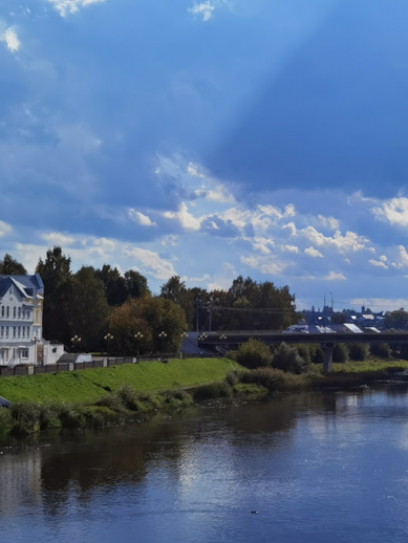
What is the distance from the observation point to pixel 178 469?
232 feet

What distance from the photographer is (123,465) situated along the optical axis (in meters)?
72.4

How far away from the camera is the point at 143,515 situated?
2156 inches

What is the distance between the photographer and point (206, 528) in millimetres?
50753

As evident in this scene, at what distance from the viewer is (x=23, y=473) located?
69.1 m

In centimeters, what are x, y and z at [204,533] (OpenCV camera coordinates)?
(10, 1365, 4982)

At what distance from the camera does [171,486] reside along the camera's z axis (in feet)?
208

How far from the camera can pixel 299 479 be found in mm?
65427

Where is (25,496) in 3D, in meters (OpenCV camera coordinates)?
(-10.96, 14.05, 60.71)

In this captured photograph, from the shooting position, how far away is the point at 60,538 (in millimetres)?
49243

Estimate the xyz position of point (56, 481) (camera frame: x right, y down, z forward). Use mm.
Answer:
(-9866, 14288, 65770)

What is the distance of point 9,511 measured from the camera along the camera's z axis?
56113mm
